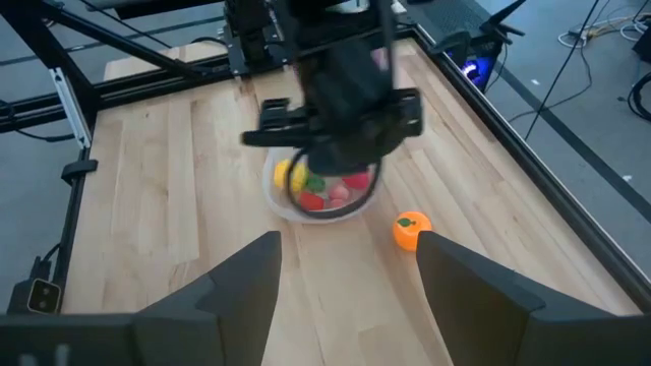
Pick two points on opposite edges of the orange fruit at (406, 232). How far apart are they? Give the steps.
Real span ~ 5.4 cm
Endpoints: (398, 244), (422, 212)
Span in the image = sqrt((422 - 398)**2 + (244 - 212)**2) = 40 px
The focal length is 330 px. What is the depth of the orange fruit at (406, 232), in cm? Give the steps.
Distance from the camera = focal length * real span / span in the image = 330 * 5.4 / 40 = 44.6 cm
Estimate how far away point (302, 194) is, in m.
0.508
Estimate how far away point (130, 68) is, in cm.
77.2
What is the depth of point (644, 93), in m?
1.713
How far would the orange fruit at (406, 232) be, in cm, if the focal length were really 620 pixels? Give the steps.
Distance from the camera = focal length * real span / span in the image = 620 * 5.4 / 40 = 83.7 cm
